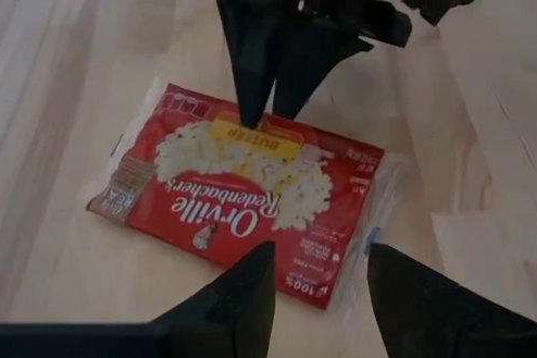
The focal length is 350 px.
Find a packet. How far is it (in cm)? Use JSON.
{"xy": [244, 196], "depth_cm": 22.9}
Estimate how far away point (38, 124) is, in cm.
26.6
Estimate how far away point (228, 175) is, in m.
0.24
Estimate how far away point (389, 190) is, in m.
0.23
